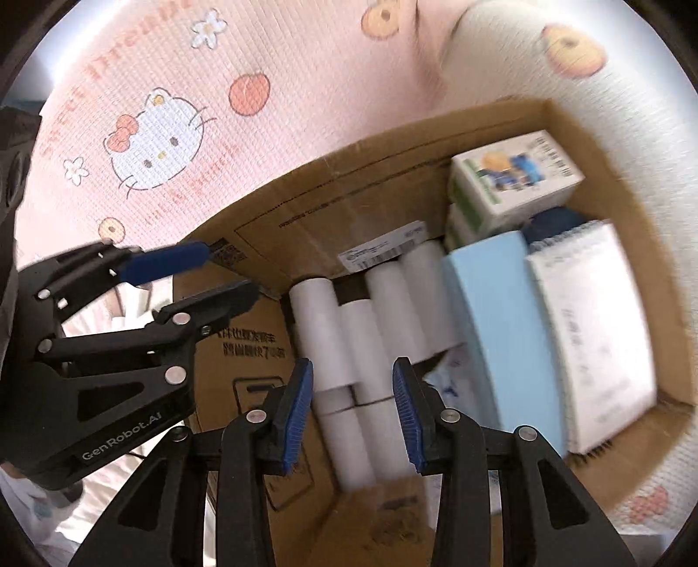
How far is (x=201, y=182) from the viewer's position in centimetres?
40.0

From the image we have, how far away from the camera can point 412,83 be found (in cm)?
28.4

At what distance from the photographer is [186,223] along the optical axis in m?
0.420

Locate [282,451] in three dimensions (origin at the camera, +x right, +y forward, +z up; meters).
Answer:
(-0.020, 0.065, -0.045)

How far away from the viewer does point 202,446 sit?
63mm

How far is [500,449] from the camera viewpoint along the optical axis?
0.060 meters

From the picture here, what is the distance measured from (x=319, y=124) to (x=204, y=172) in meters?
0.218

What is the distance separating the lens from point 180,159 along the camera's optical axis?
35.4 centimetres

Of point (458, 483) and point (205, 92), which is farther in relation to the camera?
point (205, 92)

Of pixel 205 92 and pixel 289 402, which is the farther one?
pixel 205 92

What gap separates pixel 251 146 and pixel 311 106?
118mm

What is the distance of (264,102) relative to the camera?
0.325 meters

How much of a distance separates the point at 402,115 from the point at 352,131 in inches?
3.09

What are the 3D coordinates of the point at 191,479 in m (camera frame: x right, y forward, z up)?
(-0.045, 0.052, -0.052)

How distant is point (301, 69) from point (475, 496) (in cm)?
46.8

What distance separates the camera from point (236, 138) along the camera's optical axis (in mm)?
360

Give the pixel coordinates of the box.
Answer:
(306, 210)

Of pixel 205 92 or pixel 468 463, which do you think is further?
pixel 205 92
